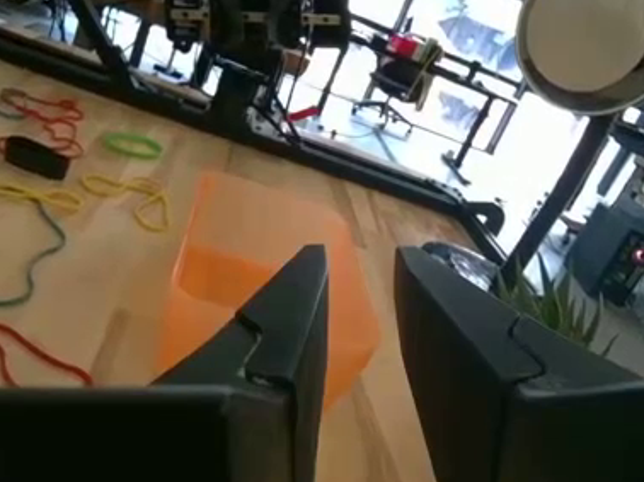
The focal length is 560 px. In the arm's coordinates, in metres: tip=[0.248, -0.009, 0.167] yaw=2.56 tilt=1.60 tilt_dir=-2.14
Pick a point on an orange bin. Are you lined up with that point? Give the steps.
Orange bin: pixel (253, 223)
Going straight down, the gripper lands: below the picture
Offset right in the picture ~ -0.018 m
Offset up in the picture ~ 0.335 m
Picture right, in the arm's axes = (cos(yaw), sin(yaw)) = (cos(2.56), sin(2.56)) = (-0.836, 0.549)
Picture up, in the arm's axes = (-sin(yaw), cos(yaw)) = (-0.549, -0.836)
Move = offset right * picture right + offset up * picture up = -0.018 * (-0.836, 0.549) + 0.335 * (-0.549, -0.836) = (-0.169, -0.290) m
Goal = tip + move = (0.248, -0.009) + (-0.169, -0.290) = (0.079, -0.299) m
Length of the move = sqrt((-0.169)**2 + (-0.290)**2) = 0.336 m
Lined up (within 0.02 m)? 0.336 >= 0.02, so no
